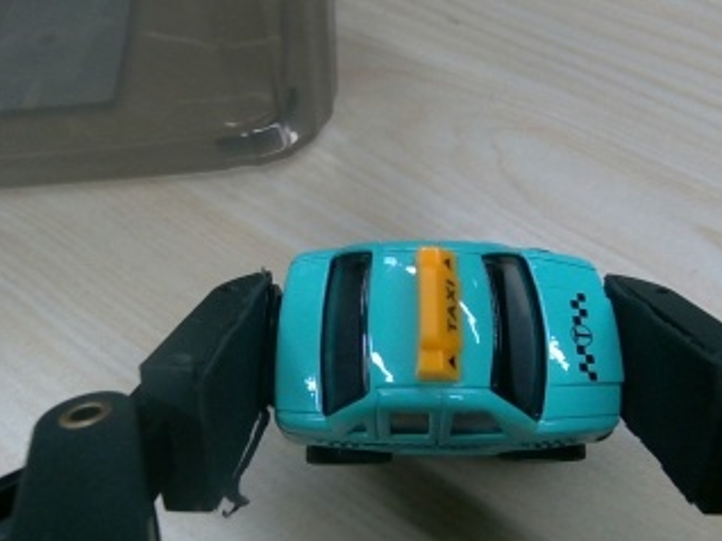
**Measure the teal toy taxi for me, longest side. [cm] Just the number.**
5.7

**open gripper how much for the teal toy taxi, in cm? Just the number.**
3.5

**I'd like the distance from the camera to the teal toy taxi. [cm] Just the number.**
7.5

